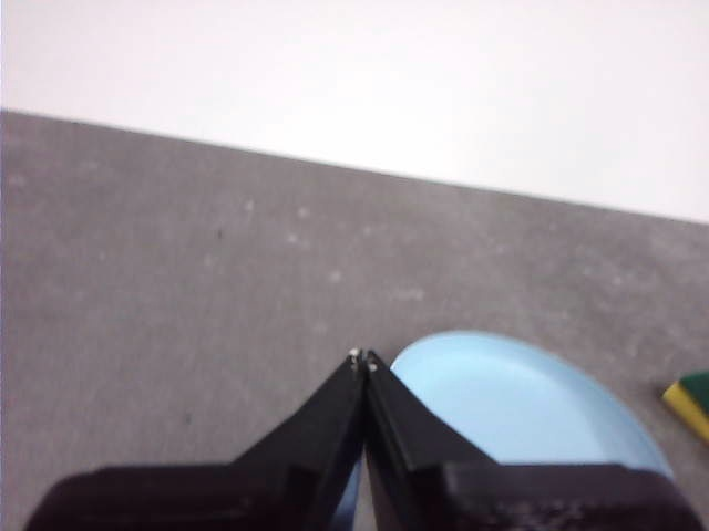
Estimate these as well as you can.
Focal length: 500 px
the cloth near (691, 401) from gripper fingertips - 415 millimeters.
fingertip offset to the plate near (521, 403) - Right by 124 millimeters, then down by 167 millimeters, then forward by 218 millimeters.
